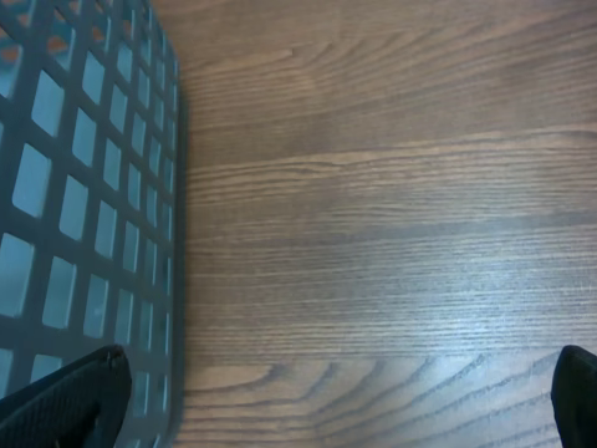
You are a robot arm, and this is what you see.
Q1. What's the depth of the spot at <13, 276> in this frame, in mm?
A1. Close to 144 mm.

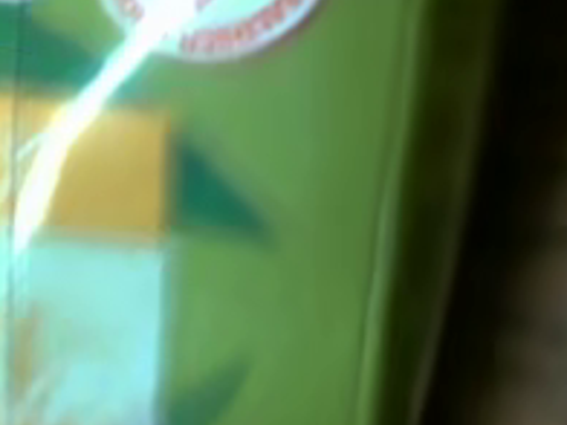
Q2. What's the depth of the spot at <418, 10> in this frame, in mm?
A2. Close to 65 mm.

